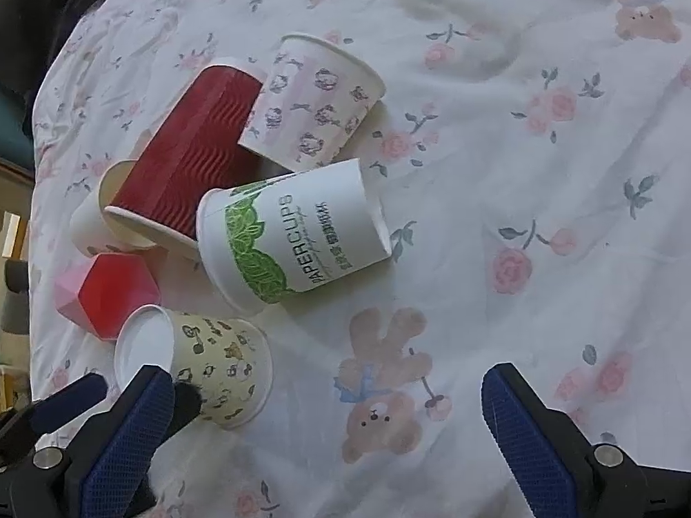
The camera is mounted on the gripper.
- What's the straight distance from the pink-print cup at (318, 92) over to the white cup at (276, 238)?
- 83 mm
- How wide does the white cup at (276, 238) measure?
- 57 mm
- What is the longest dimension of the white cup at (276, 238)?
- 88 mm
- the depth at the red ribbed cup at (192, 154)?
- 239 mm
